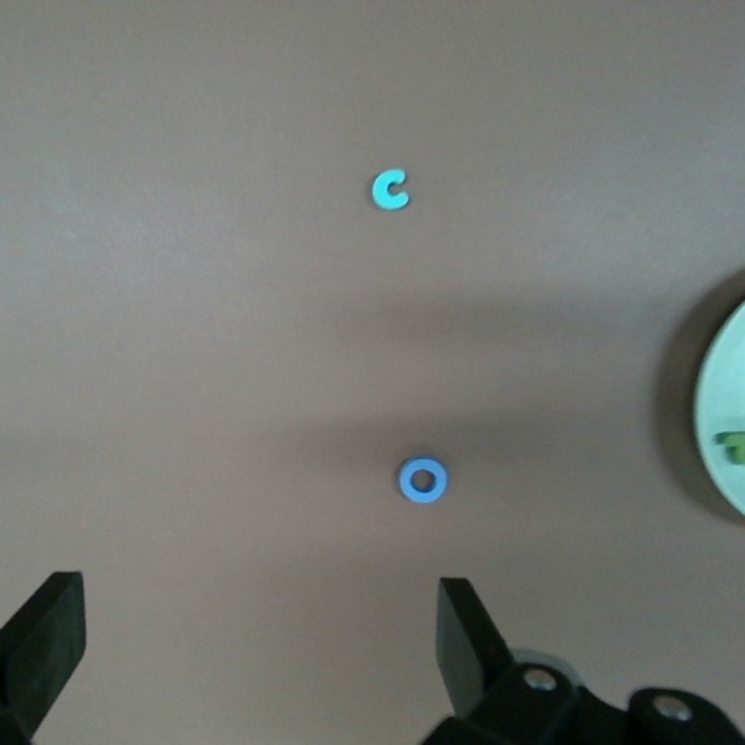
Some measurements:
How far is the teal letter at pixel (x=384, y=187) in front of your fingers, counting only the direction they point (millimeters)? About 245 mm.
What's the left-right separation from the fingertips to the teal letter at pixel (x=384, y=187) (millimeters)? Right: 65 mm.
How far above or below the gripper's pointing line does the teal letter at pixel (x=384, y=187) sit in the in-hand camera (millimeters)? Up: 167 mm.
